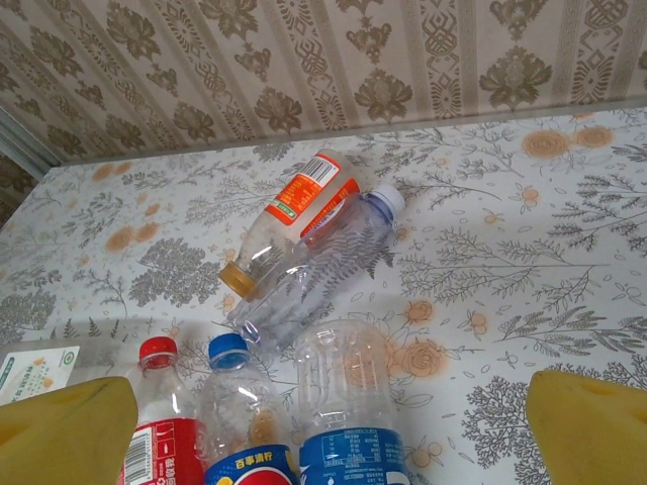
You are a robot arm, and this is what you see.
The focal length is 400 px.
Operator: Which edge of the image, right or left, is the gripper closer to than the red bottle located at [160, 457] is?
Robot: Right.
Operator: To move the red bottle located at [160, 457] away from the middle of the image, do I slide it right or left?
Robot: Left.
